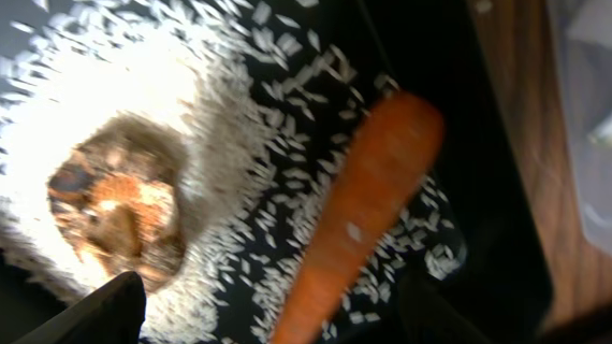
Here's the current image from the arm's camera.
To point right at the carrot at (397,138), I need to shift 4 centimetres to the right and 3 centimetres up.
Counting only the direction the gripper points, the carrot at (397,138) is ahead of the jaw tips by 4 centimetres.
